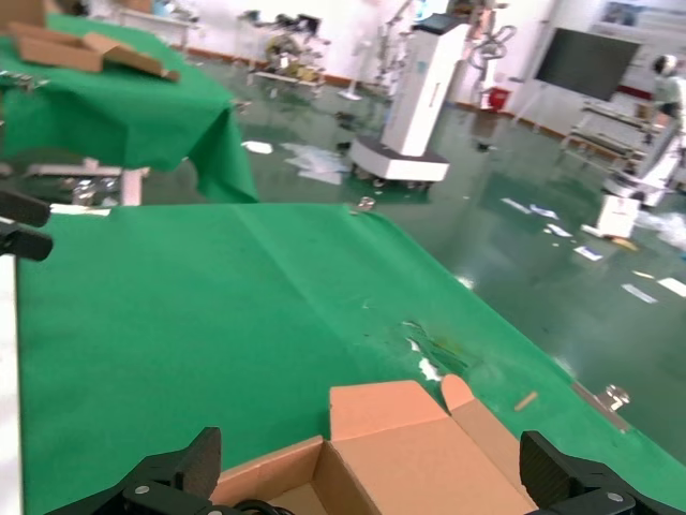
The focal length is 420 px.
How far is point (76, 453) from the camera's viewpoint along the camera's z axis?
1.029 ft

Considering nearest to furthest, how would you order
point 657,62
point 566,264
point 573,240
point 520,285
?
point 520,285
point 566,264
point 573,240
point 657,62

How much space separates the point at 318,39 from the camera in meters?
5.160

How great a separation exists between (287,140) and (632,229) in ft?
10.462

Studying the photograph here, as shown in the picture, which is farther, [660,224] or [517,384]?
[660,224]

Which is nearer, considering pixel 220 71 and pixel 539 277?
pixel 539 277

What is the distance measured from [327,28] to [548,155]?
10.476 feet

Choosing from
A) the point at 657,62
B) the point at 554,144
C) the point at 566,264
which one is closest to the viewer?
the point at 566,264

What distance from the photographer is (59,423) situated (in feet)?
1.078

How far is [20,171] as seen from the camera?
71.96 inches

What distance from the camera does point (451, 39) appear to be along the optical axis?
2508mm

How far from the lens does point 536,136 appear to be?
18.760 ft

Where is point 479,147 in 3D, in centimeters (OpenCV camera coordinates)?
(158.6, -133.2, 494.5)

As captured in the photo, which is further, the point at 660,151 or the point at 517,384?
the point at 660,151

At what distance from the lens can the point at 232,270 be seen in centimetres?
55.7

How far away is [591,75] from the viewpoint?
5237mm

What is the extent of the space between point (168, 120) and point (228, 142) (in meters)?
0.181

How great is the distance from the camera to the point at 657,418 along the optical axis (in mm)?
1751

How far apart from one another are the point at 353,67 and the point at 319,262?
219.80 inches

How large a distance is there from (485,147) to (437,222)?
2.552 m

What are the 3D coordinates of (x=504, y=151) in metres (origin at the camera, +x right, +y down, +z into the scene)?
(1.897, -1.295, 4.993)

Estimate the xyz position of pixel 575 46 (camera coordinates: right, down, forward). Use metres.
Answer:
(2.943, -2.737, 5.320)

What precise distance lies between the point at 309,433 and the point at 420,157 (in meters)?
2.800
